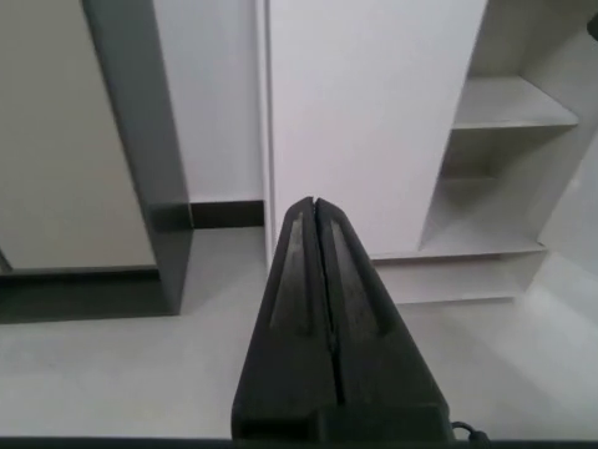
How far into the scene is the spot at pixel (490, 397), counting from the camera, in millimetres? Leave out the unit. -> 662
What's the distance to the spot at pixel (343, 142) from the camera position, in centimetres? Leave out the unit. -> 55.2
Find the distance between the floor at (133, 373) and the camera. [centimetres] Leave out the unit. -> 66.7
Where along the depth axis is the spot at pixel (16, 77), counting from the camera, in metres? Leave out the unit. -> 0.457
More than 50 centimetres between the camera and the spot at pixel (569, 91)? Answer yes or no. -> yes
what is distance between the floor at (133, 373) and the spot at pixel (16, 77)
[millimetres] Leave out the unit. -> 473
